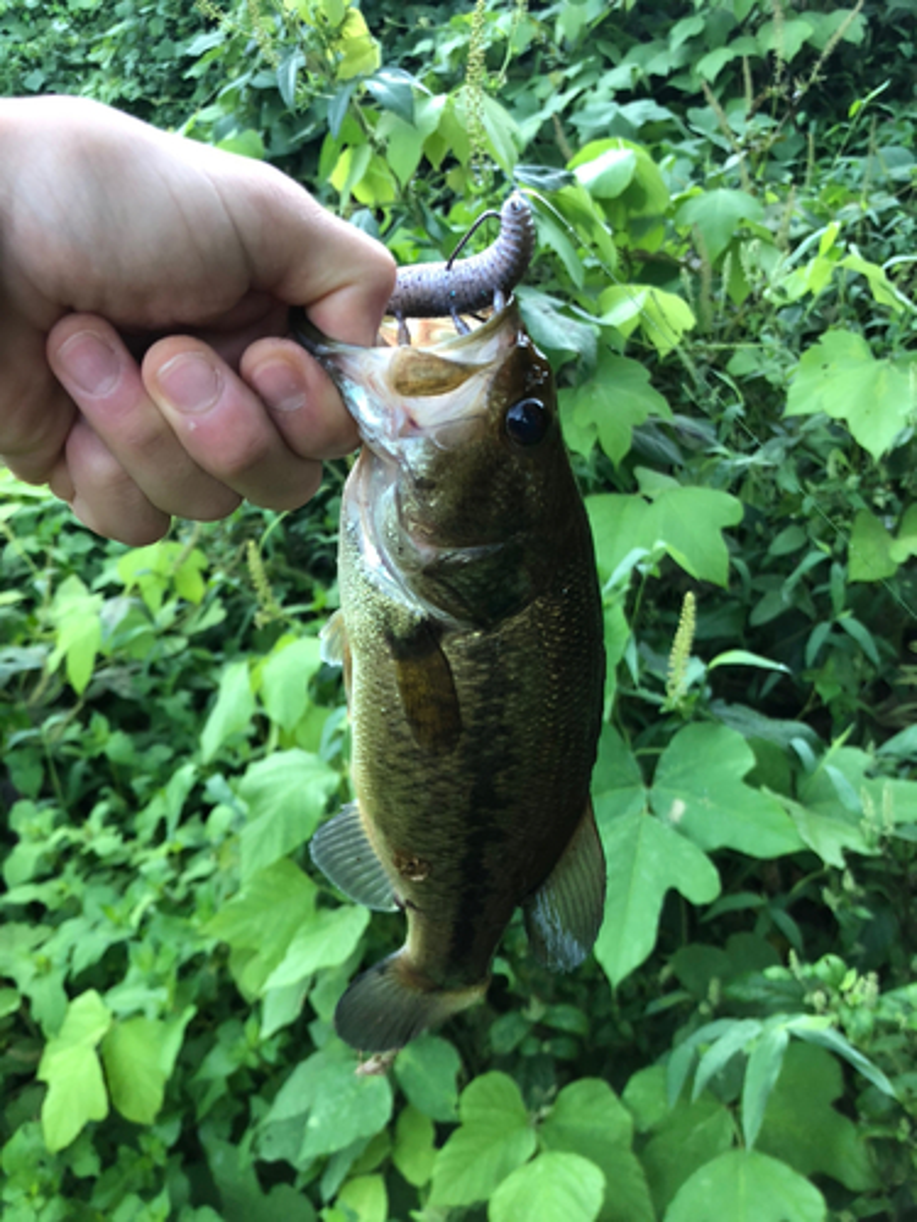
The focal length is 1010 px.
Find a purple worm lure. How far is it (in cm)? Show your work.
Location: (468, 272)
Edges: (399, 321), (534, 226)
Span in pixels = √((534 − 399)² + (321 − 226)²) = 165 px
Real span ≈ 4.4 cm
Distance from the camera = focal length × real span / span in pixels = 1010 × 4.4 / 165 = 26.9 cm
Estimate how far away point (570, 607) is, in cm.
27.1
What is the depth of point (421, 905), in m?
0.320
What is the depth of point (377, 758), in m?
0.300
